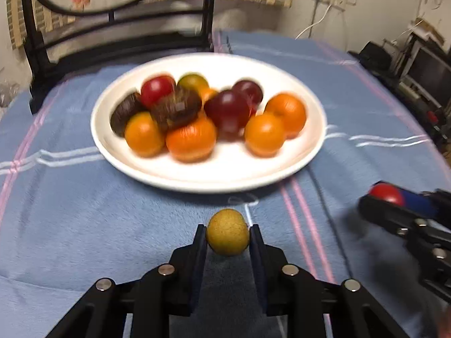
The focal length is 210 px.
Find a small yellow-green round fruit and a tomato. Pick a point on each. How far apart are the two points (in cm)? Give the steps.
Small yellow-green round fruit: at (228, 232), depth ≈ 10.7 cm
Tomato: at (386, 193), depth ≈ 11.0 cm
Offset across the image ≈ 11.0 cm
Depth offset = 11.0 − 10.7 = 0.3 cm
Distance = √(offset across the image² + depth offset²) = √(11.0² + 0.3²) = 11.0 cm
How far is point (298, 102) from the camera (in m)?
0.18
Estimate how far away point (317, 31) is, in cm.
86.2
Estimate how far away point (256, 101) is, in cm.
22.1
